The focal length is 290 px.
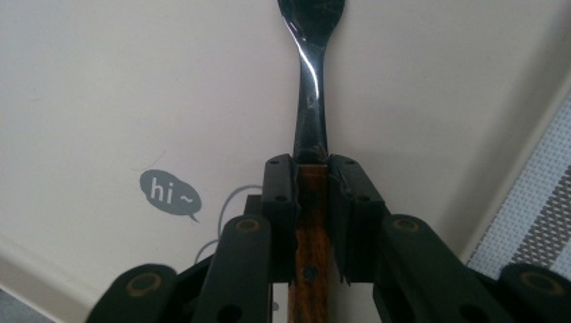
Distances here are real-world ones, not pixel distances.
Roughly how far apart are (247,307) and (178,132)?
0.10m

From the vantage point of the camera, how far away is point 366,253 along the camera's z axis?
73mm

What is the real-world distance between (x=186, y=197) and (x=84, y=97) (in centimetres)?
6.9

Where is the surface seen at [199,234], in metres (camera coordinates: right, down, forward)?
(-0.039, 0.034, 0.133)

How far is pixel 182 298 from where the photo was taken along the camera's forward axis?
2.28 inches

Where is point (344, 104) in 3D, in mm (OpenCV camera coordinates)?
(22, -21, 109)

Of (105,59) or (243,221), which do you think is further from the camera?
(105,59)

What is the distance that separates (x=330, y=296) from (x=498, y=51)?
0.11 meters

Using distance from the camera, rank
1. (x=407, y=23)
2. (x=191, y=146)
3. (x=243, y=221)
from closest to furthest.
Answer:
(x=243, y=221), (x=407, y=23), (x=191, y=146)

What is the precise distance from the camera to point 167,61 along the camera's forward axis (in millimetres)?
124

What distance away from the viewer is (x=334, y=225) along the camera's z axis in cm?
8.2

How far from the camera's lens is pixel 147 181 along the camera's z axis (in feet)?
0.45

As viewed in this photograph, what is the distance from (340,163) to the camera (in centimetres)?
8.7

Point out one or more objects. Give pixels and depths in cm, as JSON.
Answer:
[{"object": "fork", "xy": [310, 113], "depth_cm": 9.0}, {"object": "tray", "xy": [123, 101], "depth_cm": 13.3}]

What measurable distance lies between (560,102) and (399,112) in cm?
5.0

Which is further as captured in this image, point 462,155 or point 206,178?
point 206,178

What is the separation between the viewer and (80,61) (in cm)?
13.5

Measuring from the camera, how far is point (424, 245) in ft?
0.20
